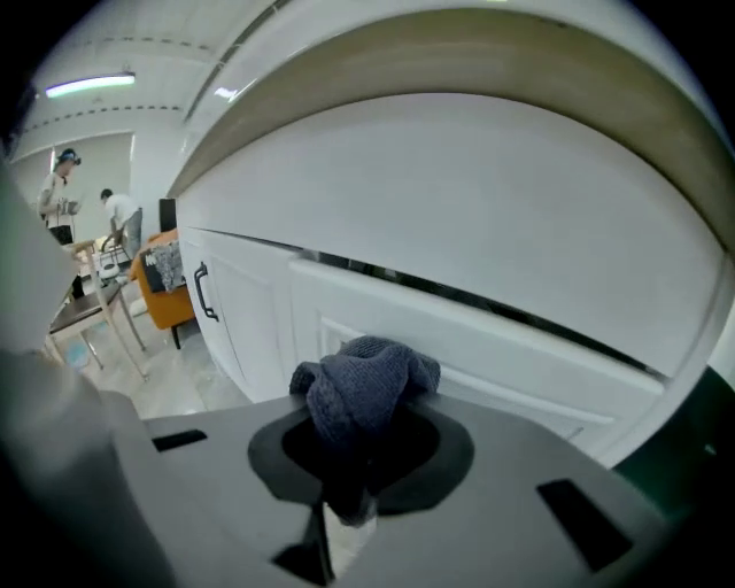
Find the depth of pixel <236, 263>. I need it in centimeters. Spell it out.
eighteen centimetres

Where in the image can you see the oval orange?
not in the image

Estimate the distance that separates pixel <364, 318> and the sink cabinet located at <484, 334>. I need it in centimeters. Spell it out.
seven centimetres

Is the distance from the camera to pixel <332, 294> smaller than the distance from the camera to pixel <405, 263>?
no

Of pixel <442, 159> and the black handle, is the latter farther from the camera?
yes

